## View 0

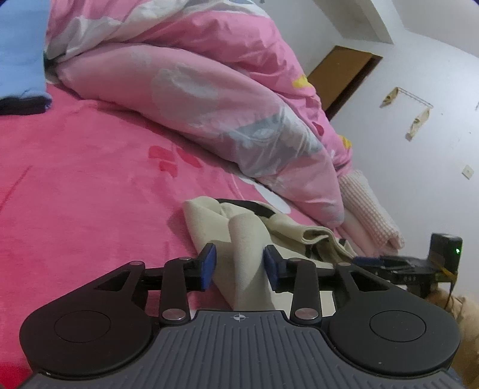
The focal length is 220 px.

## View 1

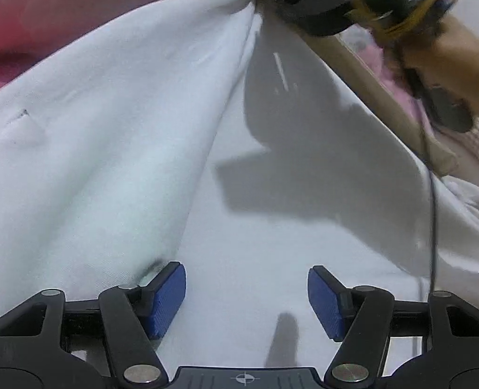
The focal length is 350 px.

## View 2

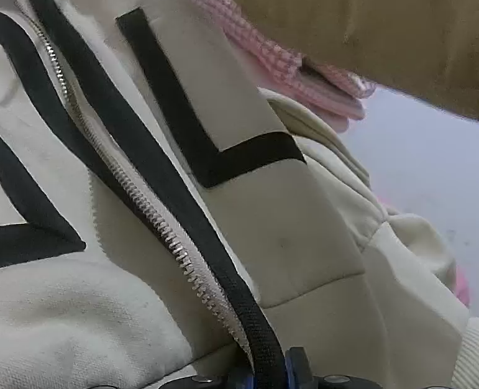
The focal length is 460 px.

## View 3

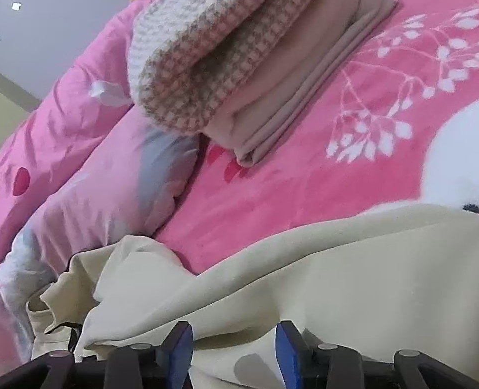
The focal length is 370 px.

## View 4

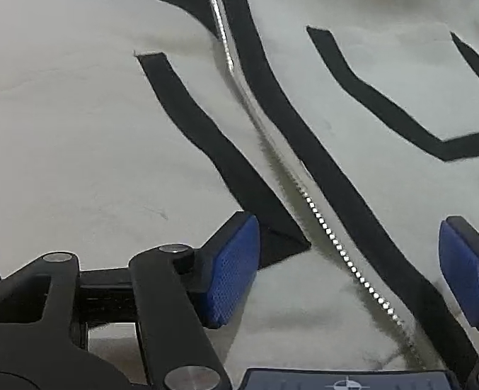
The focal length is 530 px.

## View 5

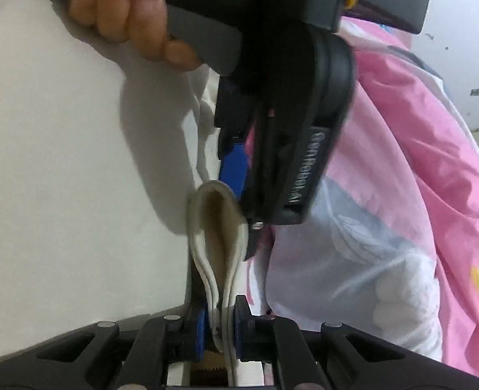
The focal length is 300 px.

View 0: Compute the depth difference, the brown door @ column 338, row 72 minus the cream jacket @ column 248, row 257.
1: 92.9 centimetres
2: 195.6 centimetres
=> 2
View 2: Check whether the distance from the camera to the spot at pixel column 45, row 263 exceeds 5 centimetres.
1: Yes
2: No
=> 1
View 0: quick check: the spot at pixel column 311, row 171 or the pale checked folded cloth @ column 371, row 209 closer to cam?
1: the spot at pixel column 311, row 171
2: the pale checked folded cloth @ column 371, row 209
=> 1
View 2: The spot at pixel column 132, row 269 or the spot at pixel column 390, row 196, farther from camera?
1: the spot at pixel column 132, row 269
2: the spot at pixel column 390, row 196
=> 2
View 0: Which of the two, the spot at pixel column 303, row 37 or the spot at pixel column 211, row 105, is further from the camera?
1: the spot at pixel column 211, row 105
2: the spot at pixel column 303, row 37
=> 2
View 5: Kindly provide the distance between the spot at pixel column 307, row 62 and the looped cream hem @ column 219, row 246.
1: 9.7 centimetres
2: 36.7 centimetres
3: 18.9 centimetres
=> 1
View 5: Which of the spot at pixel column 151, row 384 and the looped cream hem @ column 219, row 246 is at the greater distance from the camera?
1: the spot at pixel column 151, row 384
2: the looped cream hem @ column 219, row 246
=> 2
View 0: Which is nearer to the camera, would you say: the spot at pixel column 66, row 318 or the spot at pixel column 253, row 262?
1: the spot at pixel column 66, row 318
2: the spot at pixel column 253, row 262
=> 1
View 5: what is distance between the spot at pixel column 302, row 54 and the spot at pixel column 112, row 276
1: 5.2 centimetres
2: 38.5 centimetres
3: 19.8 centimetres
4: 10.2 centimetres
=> 4
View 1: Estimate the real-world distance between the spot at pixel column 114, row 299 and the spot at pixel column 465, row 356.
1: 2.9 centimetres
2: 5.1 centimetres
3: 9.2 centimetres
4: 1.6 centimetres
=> 3
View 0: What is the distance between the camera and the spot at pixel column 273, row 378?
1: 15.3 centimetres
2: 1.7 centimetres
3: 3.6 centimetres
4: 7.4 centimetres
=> 3
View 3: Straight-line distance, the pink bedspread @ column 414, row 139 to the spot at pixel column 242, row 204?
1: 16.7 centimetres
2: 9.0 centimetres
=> 1
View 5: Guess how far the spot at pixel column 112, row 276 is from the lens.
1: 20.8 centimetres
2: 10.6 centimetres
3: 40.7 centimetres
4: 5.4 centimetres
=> 2
